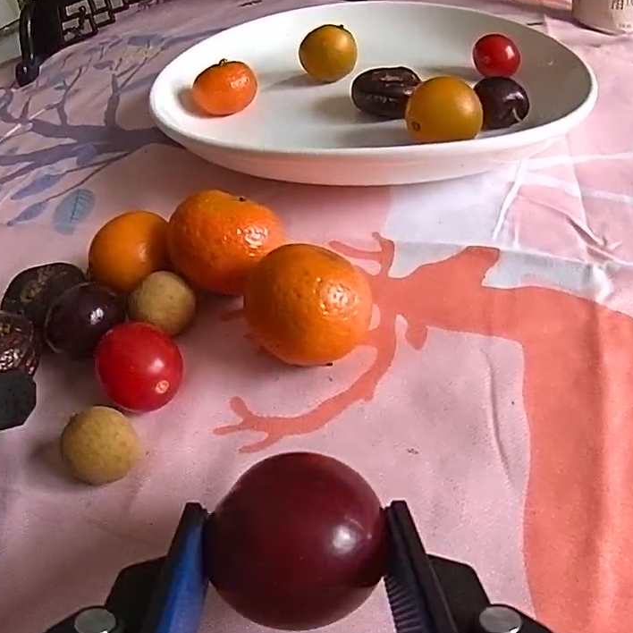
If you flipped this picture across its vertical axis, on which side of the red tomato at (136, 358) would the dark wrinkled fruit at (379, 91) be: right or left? left
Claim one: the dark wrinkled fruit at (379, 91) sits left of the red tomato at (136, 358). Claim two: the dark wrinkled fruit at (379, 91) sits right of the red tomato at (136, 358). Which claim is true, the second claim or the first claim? the second claim
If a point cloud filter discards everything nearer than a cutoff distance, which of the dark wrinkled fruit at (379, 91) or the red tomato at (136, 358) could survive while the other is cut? the dark wrinkled fruit
